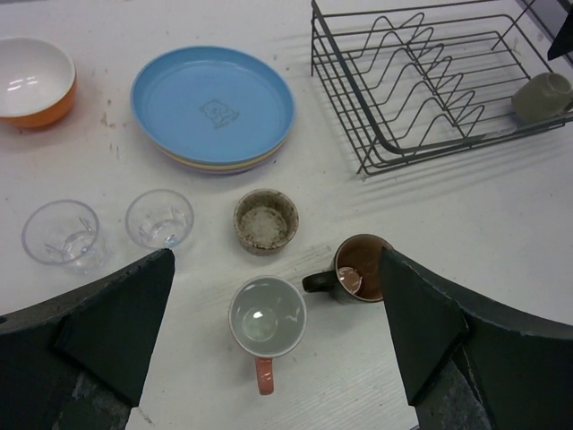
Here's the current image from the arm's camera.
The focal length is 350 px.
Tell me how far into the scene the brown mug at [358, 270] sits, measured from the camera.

Close to 40.7 cm.

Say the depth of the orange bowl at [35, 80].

It's roughly 42.0 cm from the lens.

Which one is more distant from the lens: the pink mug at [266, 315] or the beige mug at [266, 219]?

The beige mug, it's more distant.

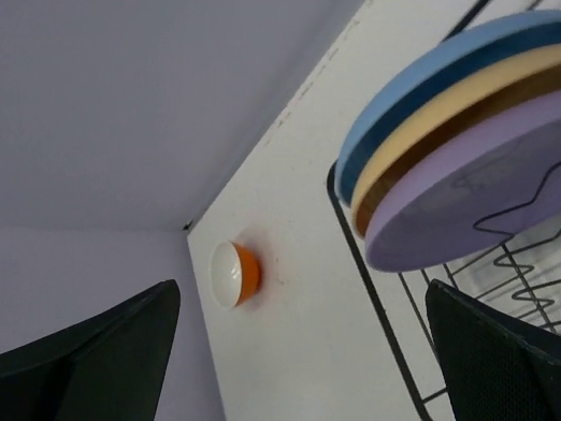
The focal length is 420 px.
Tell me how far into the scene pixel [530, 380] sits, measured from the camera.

Close to 7.7 cm.

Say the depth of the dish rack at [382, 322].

It's roughly 48.9 cm from the lens.

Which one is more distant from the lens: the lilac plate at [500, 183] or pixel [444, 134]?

The lilac plate at [500, 183], it's more distant.

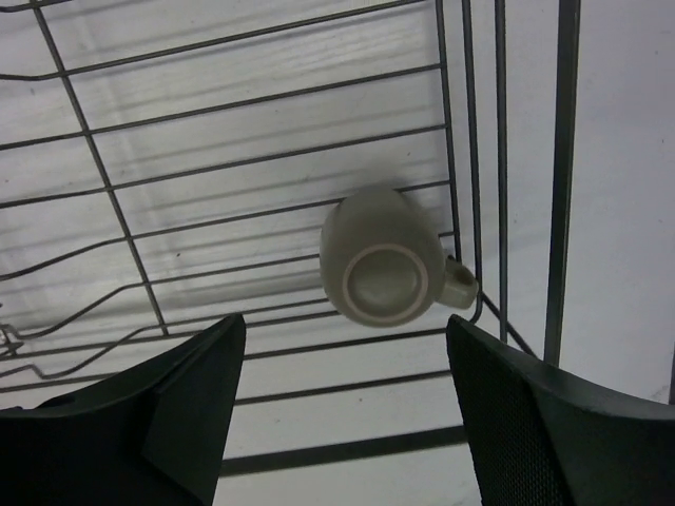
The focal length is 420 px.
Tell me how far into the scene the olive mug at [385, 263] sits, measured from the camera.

Close to 18.7 cm.

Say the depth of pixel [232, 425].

It's roughly 33.2 cm from the lens.

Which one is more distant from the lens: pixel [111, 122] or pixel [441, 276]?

Pixel [111, 122], it's more distant.

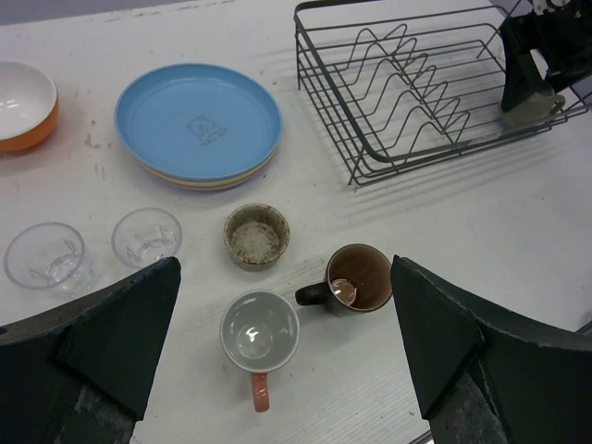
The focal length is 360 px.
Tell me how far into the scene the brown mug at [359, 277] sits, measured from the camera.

Close to 40.4 cm.

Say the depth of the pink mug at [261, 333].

It's roughly 32.7 cm from the lens.

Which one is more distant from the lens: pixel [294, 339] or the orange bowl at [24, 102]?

The orange bowl at [24, 102], it's more distant.

